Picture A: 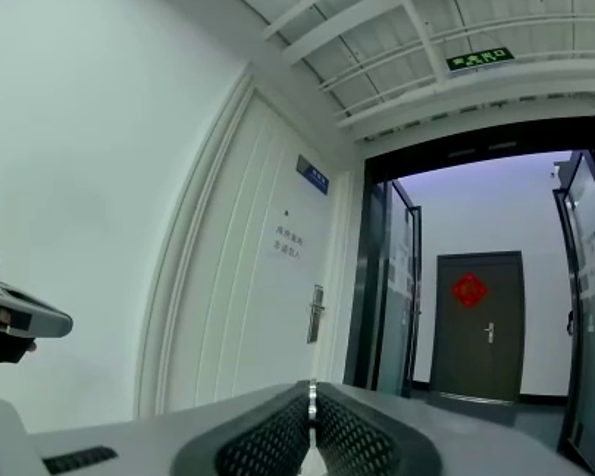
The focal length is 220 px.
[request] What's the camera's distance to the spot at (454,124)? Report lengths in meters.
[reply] 1.5 metres
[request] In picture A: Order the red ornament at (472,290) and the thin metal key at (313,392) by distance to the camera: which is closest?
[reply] the thin metal key
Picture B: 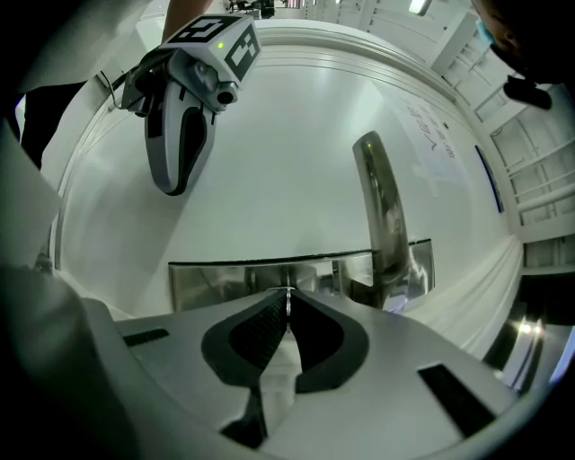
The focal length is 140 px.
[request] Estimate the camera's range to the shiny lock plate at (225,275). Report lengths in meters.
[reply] 0.1 metres
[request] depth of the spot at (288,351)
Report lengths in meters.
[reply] 0.1 metres
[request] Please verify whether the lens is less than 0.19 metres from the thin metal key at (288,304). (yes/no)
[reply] yes
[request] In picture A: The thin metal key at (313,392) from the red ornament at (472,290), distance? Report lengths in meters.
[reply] 4.2 metres
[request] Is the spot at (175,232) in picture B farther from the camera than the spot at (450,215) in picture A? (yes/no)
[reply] no
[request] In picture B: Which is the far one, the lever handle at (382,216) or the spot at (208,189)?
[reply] the spot at (208,189)
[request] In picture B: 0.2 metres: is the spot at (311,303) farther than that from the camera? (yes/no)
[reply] no
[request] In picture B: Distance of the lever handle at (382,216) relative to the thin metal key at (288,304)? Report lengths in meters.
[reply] 0.1 metres
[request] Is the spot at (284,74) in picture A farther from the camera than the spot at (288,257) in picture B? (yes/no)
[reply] yes
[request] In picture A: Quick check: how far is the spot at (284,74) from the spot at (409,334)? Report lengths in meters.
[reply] 2.4 metres
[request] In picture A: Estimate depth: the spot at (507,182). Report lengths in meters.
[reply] 3.2 metres
